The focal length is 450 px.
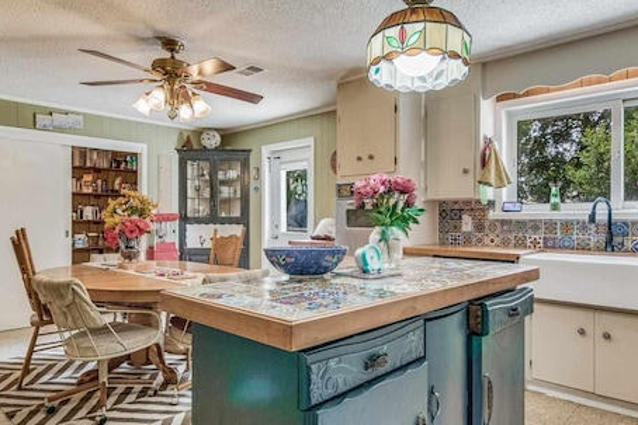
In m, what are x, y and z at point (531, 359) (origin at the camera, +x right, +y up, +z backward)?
(1.37, -0.95, -2.78)

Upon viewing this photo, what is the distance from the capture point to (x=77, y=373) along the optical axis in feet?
11.0

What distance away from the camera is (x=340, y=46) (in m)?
3.28

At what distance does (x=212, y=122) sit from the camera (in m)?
5.82

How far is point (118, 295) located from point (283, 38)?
194cm

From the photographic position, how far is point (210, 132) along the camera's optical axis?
6.08m

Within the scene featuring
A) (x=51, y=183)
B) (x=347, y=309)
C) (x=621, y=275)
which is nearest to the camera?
(x=347, y=309)

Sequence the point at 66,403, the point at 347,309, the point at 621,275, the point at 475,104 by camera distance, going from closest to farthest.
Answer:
the point at 347,309 → the point at 621,275 → the point at 66,403 → the point at 475,104

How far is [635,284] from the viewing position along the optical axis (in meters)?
2.29

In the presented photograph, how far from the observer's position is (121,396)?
2.90 meters

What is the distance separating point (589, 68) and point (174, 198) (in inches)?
186

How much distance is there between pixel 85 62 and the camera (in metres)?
3.72

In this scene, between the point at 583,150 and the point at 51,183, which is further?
the point at 51,183

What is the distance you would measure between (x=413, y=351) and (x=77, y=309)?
6.15 feet

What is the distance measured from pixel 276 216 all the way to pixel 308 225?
0.63 metres

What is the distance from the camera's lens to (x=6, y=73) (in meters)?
4.04

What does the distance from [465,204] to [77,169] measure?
15.8 feet

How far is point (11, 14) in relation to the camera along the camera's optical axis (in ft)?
9.41

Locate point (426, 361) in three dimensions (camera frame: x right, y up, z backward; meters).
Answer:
(0.32, -0.44, -1.30)

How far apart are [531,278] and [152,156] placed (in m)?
5.01

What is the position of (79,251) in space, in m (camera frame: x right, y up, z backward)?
(-2.92, -0.50, -5.75)

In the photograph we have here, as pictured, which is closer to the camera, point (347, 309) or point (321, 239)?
point (347, 309)

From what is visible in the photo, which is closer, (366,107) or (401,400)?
(401,400)
